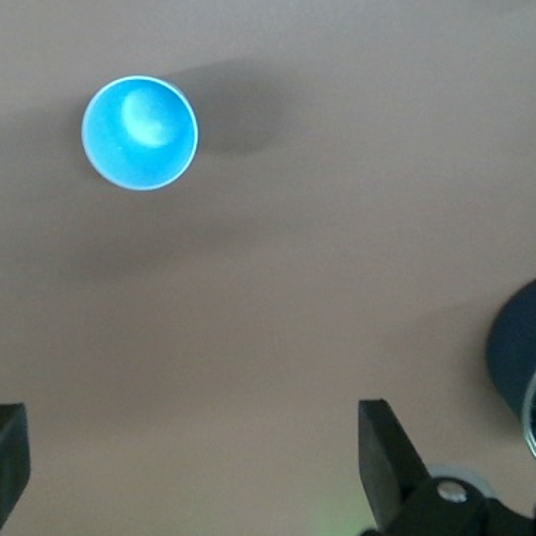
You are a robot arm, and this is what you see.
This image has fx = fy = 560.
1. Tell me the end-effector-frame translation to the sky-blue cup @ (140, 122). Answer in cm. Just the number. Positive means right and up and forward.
[-5.9, 9.1, 28.7]
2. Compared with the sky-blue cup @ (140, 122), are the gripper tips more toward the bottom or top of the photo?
Bottom
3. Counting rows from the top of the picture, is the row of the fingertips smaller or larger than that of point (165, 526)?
Smaller
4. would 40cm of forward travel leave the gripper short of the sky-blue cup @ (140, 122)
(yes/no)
No
